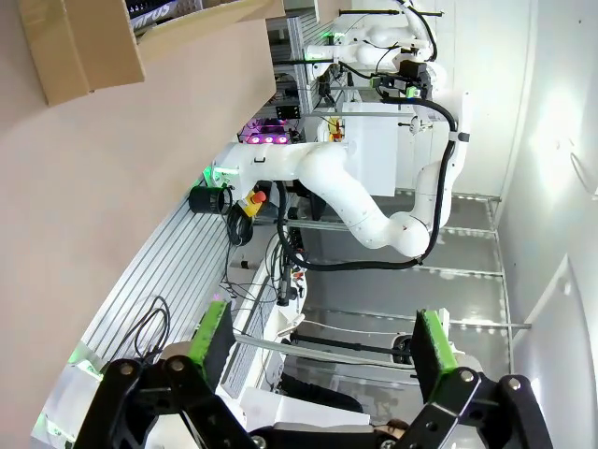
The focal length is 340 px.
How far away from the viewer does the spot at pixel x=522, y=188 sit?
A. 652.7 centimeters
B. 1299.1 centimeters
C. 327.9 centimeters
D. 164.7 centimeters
C. 327.9 centimeters
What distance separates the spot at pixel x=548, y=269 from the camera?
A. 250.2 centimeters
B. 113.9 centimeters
A. 250.2 centimeters
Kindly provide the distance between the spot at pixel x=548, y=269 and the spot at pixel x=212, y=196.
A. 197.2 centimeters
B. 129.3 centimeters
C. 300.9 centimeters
C. 300.9 centimeters
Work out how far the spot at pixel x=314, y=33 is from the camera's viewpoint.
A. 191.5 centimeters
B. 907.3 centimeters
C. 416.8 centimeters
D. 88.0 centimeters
A. 191.5 centimeters
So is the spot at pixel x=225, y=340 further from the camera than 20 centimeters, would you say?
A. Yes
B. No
B. No
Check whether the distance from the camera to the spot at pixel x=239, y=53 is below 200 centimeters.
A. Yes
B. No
A. Yes
